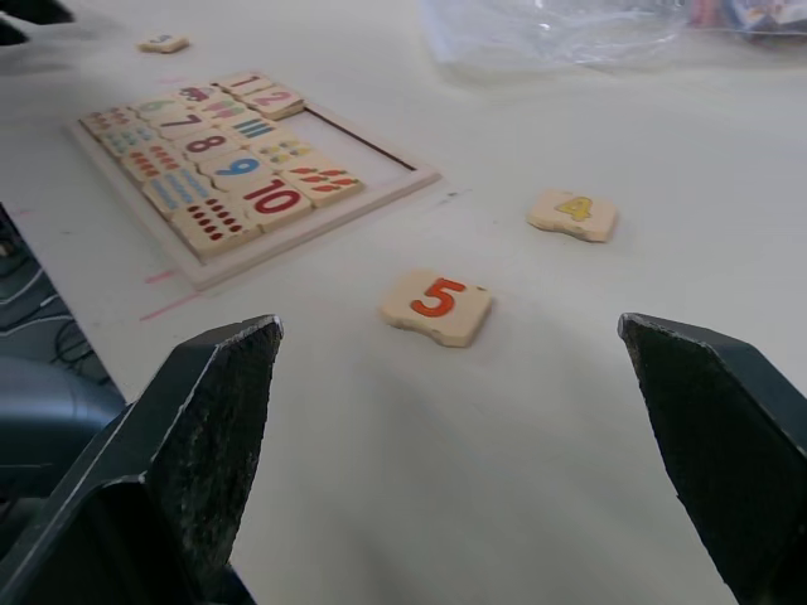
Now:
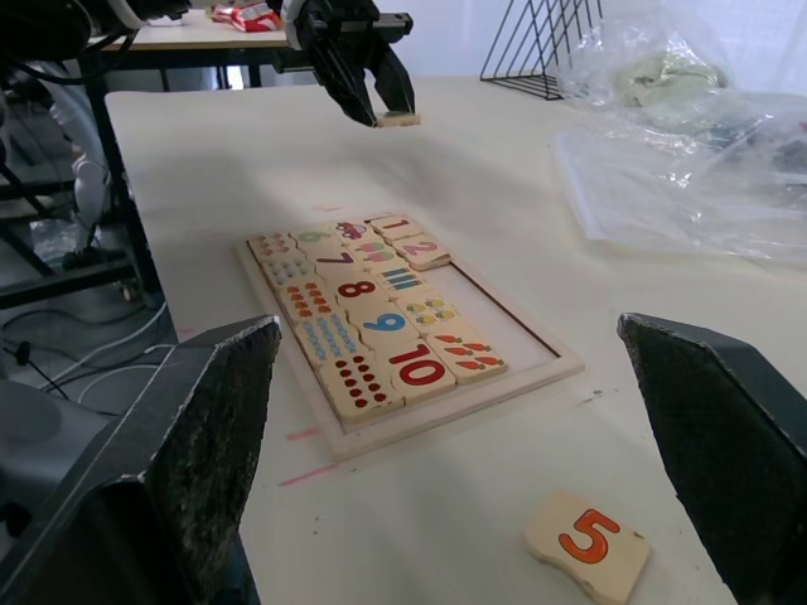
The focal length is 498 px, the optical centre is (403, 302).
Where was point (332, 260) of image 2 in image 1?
[177, 123]
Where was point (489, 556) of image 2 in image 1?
[349, 332]
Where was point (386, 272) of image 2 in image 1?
[237, 125]
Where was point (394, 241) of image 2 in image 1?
[244, 96]
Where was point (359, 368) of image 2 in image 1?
[213, 209]
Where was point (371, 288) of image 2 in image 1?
[221, 140]
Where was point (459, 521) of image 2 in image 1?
[320, 312]
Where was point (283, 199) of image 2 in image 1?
[118, 77]
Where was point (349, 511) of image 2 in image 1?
[213, 326]
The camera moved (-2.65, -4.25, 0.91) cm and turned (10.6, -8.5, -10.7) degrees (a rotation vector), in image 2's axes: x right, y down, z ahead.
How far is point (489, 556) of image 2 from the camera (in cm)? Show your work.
Same point in image 1: (349, 332)
Lens distortion: small
Without the rotation = (349, 332) rotated by (-10.6, 8.5, 10.7) degrees = (409, 422)
Disparity in y = 422 - 556 = -134 px
Pixels from centre = 422 - 302 = 120 px
Depth = (focal length * move down - pixels from centre * move ahead) / disparity = (498 * (-4.25) - 120 * 0.91) / (-134) = (-2116.5 - 109.2) / (-134) = -2225.7 / (-134) = 16.6 cm
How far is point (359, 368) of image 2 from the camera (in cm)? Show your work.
Same point in image 1: (213, 209)
Lens distortion: small
Without the rotation = (213, 209) rotated by (-10.6, 8.5, 10.7) degrees = (307, 279)
Disparity in y = 279 - 368 = -89 px
Pixels from centre = 279 - 302 = -23 px
Depth = (focal length * move down - pixels from centre * move ahead) / disparity = (498 * (-4.25) - (-23) * 0.91) / (-89) = (-2116.5 - (-20.93)) / (-89) = -2095.57 / (-89) = 23.5 cm
